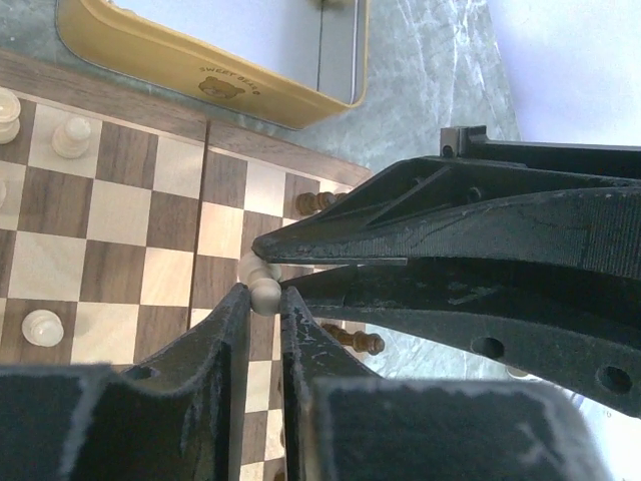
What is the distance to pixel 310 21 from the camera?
0.341m

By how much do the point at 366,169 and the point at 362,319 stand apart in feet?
0.668

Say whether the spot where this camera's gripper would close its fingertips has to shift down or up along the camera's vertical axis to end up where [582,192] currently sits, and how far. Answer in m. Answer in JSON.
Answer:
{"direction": "up", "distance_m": 0.031}

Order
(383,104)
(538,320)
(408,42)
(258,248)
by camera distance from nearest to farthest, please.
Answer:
(538,320)
(258,248)
(383,104)
(408,42)

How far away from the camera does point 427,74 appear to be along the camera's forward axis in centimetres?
44.3

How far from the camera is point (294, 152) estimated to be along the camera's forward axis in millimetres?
294

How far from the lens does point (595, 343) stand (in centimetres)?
12.5

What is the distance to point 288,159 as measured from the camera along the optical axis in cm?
29.0

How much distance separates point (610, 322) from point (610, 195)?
0.042 metres

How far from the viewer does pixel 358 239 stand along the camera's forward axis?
0.145 metres

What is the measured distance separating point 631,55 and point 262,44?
444 mm

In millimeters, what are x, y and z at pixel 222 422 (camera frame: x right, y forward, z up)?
(-18, 79, -34)

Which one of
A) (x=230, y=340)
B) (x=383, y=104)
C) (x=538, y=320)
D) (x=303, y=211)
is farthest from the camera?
(x=383, y=104)

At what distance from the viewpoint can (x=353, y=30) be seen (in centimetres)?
31.1

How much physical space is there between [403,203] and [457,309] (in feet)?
0.132

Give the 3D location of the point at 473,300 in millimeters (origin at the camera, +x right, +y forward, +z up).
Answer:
(51, 149, -20)

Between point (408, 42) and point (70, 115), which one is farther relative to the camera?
point (408, 42)

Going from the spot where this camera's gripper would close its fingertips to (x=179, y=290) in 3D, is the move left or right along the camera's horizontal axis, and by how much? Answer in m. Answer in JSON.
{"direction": "left", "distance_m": 0.059}

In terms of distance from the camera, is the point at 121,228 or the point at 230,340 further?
the point at 121,228

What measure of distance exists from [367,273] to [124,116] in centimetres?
15.2

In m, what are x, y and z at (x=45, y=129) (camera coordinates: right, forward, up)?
(-0.131, 0.196, 0.053)

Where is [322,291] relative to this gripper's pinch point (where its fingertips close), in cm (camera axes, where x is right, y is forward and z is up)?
(1.9, 1.3, 0.0)

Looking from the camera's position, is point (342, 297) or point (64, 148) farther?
point (64, 148)

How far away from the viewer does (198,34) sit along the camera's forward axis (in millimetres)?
275

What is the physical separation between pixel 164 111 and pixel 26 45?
0.077m

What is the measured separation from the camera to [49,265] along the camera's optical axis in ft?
0.633

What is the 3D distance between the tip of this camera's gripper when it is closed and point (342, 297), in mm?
28
